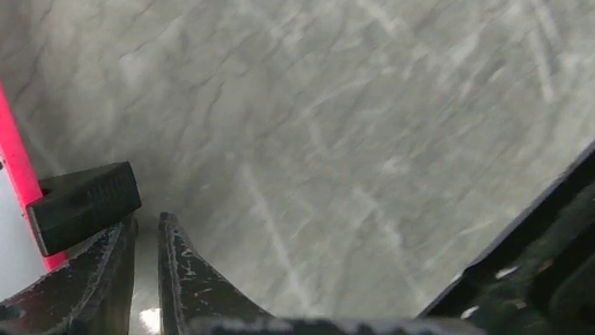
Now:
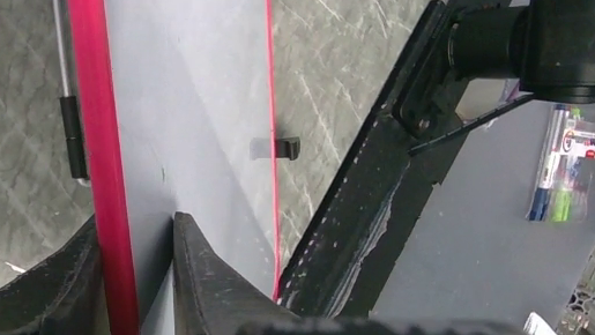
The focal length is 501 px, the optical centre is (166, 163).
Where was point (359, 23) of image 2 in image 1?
[463, 51]
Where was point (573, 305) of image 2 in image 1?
out of view
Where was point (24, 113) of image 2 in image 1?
out of view
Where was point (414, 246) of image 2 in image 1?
out of view
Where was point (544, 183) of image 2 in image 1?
out of view
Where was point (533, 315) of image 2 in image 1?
out of view
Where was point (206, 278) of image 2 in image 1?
on the gripper
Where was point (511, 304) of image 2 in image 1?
out of view
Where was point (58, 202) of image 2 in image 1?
out of view
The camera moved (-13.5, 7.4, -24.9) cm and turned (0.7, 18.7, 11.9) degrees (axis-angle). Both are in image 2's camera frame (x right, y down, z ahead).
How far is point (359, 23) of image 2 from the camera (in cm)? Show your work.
Match in image 1: (463, 51)
Lens distortion: small
Corrected for the turn = (463, 51) rotated by (-0.7, -18.7, -11.9) degrees = (248, 34)
Shift in x = 248 - 359 = -111 px
Pixels from centre = 248 - 166 = 82 px
Depth = (focal length * move right - pixels from centre * move ahead) / shift = (501 * (-13.5) - 82 * (-24.9)) / (-111) = (-6763.5 - (-2041.8)) / (-111) = -4721.7 / (-111) = 42.5 cm
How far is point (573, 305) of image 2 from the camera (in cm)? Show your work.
Match in image 1: out of view, so can't triangulate
Estimated depth ≈ 69.4 cm
